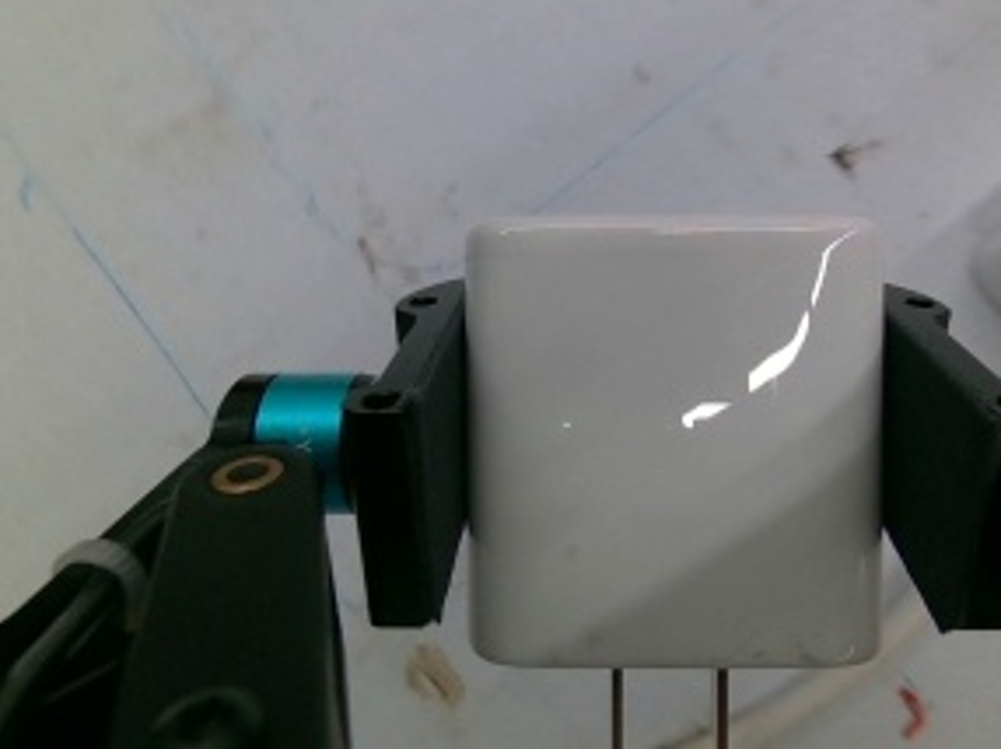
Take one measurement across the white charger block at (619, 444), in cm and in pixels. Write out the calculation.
Actual size ≈ 4.7 cm
Opposite edges: (472, 446), (875, 441)
Size in the image = sqrt((875 - 472)^2 + (446 - 441)^2) = 403 px
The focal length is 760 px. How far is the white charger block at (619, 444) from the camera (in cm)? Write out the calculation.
Distance from the camera = focal length * actual size / size in the image = 760 * 4.7 / 403 = 8.9 cm
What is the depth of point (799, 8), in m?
0.205
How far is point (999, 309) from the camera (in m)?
0.189
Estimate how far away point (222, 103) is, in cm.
20.4
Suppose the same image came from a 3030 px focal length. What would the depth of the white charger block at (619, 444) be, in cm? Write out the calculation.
Distance from the camera = focal length * actual size / size in the image = 3030 * 4.7 / 403 = 35.3 cm
